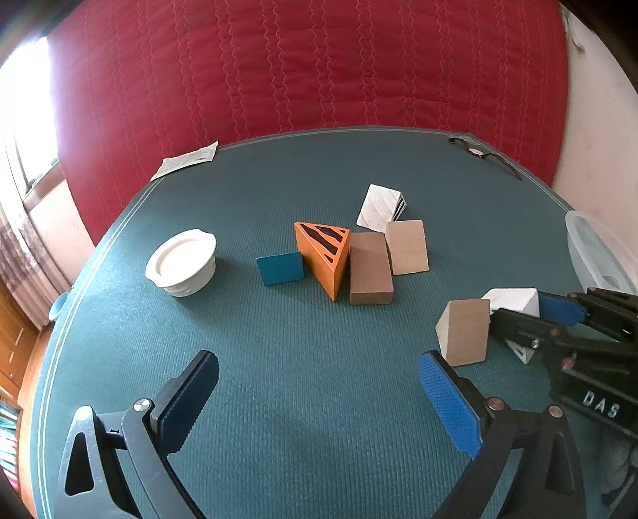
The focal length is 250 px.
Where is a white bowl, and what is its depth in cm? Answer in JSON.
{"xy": [180, 267], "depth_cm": 16.3}
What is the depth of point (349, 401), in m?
0.115
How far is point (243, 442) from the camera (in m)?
0.101
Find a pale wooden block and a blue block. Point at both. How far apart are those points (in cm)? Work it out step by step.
Pale wooden block: at (404, 235), depth ~ 16.8 cm
Blue block: at (282, 267), depth ~ 16.1 cm
Offset across the image ~ 8.9 cm
Depth offset = 16.8 - 16.1 = 0.7 cm
Total distance = sqrt(offset across the image**2 + depth offset**2) = sqrt(8.9**2 + 0.7**2) = 8.9 cm
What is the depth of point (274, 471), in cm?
9.1
